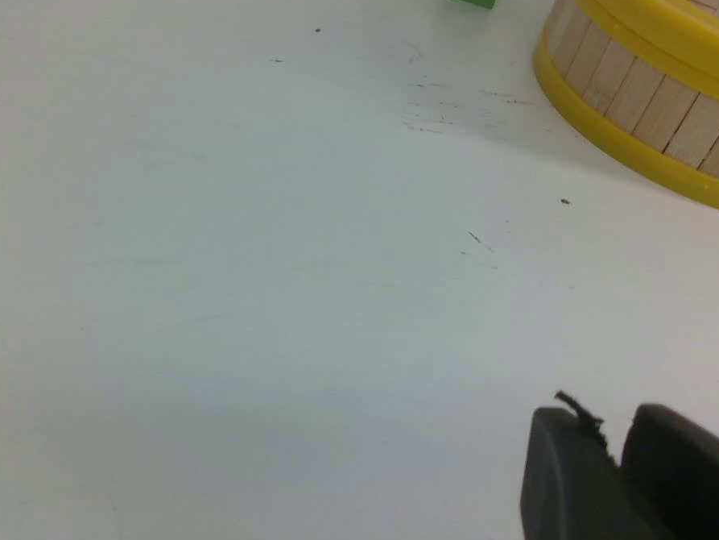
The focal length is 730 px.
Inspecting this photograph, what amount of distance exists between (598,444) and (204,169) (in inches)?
10.70

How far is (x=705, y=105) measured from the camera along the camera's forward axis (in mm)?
401

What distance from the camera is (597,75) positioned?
17.11 inches

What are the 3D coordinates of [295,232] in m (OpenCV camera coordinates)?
(-0.029, -0.017, 0.326)

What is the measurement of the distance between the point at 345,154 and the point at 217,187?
76mm

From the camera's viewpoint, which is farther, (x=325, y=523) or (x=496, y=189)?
(x=496, y=189)

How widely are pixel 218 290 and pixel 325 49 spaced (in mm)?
225

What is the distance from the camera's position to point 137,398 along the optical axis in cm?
24.5

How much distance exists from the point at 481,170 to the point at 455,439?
17.9 centimetres

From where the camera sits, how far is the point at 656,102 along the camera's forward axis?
0.41 meters

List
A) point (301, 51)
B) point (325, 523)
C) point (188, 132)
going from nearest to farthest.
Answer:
point (325, 523), point (188, 132), point (301, 51)

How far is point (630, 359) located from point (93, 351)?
0.22 m

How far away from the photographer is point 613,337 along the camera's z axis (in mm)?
324

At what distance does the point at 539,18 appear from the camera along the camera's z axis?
0.57 metres

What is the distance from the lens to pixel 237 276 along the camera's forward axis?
0.30 m

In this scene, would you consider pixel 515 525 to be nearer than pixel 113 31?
Yes

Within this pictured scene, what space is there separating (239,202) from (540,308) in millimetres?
144

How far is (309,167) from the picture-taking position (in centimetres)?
36.5

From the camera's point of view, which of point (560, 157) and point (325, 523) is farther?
point (560, 157)

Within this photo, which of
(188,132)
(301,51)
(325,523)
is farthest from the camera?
(301,51)

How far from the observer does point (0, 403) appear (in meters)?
0.23

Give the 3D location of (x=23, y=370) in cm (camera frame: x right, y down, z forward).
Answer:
(-11.4, 3.4, 24.2)

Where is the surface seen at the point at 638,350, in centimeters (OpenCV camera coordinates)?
(12.0, 3.5, 32.2)
